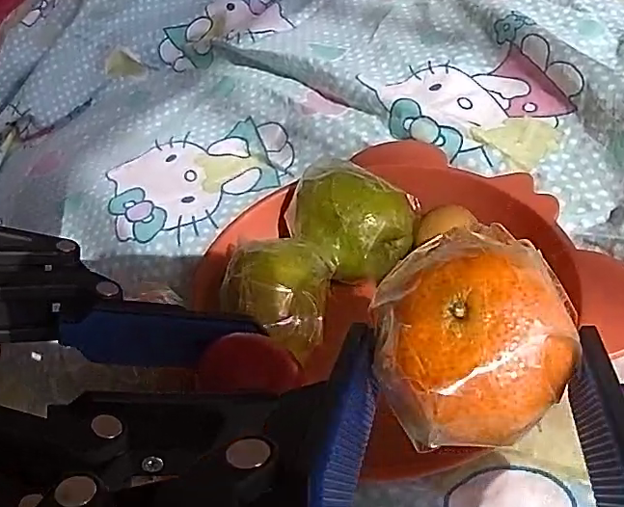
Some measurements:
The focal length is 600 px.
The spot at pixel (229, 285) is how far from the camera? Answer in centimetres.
20.9 centimetres or so.
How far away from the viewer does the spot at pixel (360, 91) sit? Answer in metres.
Around 0.296 metres.
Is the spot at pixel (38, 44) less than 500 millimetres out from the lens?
Yep
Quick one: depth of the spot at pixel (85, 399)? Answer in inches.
The depth is 5.0 inches.
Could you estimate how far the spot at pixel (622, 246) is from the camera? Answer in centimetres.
Somewhere near 19.5 centimetres.
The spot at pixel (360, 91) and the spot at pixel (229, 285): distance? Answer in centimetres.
Around 13.9 centimetres.
